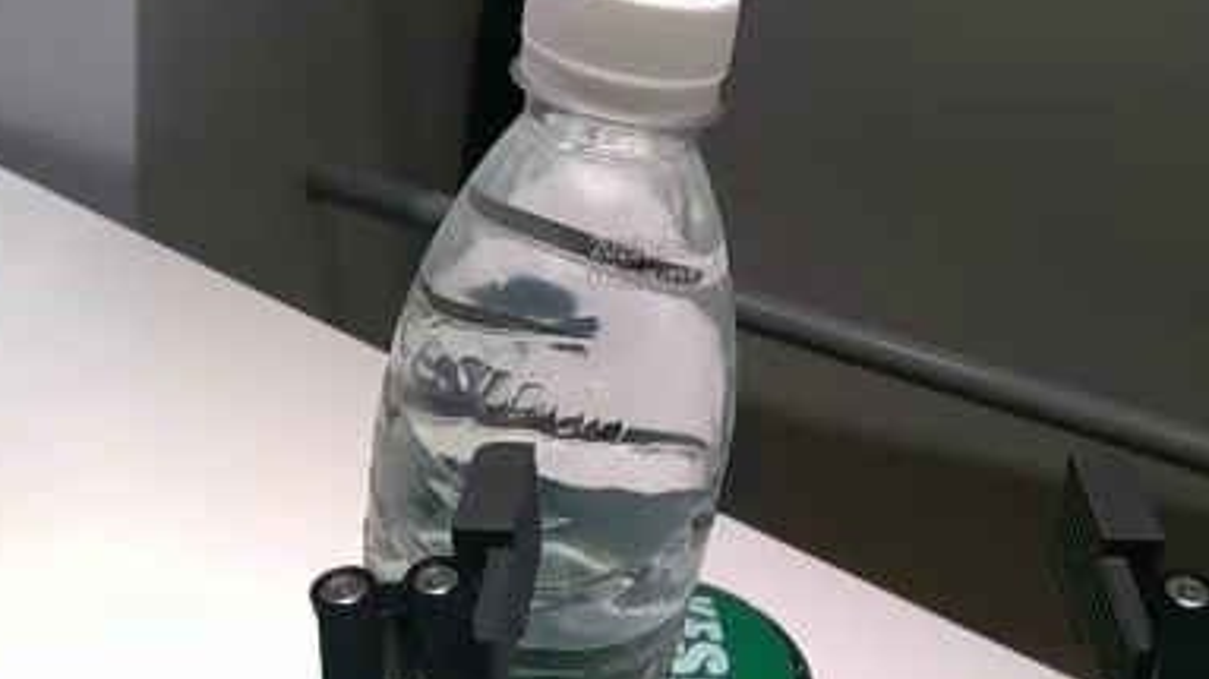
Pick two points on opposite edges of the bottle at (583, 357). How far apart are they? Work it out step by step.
Actual size ~ 5.4 cm
Endpoints: (403, 316), (732, 392)
Size in pixels = sqrt((732 - 403)**2 + (392 - 316)**2) = 338 px
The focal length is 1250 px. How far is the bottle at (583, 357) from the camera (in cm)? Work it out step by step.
Distance from the camera = focal length * actual size / size in pixels = 1250 * 5.4 / 338 = 20.0 cm
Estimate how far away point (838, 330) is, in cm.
69.1
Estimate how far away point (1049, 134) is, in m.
0.797
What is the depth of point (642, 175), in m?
0.182
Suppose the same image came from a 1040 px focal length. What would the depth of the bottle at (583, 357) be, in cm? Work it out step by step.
Distance from the camera = focal length * actual size / size in pixels = 1040 * 5.4 / 338 = 16.6 cm
